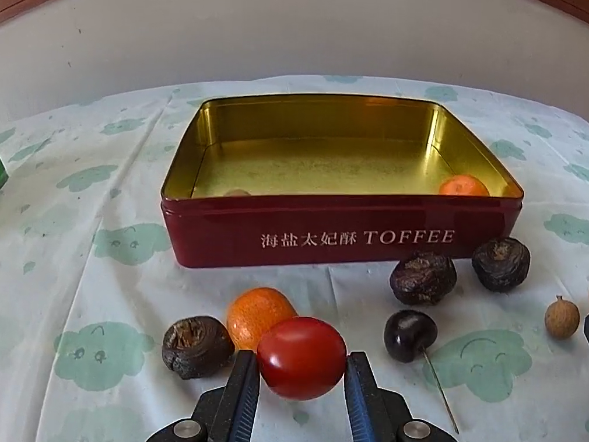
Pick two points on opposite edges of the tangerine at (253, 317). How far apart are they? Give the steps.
True size ~ 3.0 cm
Opposite edges: (231, 338), (282, 293)
Size in the image = sqrt((282 - 231)**2 + (338 - 293)**2) = 68 px
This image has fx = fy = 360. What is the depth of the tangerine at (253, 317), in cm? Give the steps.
Distance from the camera = focal length * true size / size in the image = 360 * 3.0 / 68 = 15.9 cm
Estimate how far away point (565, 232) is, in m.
0.26
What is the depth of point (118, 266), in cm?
22.0
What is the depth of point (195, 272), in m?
0.22
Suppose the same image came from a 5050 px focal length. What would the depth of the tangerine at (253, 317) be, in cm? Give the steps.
Distance from the camera = focal length * true size / size in the image = 5050 * 3.0 / 68 = 222.8 cm
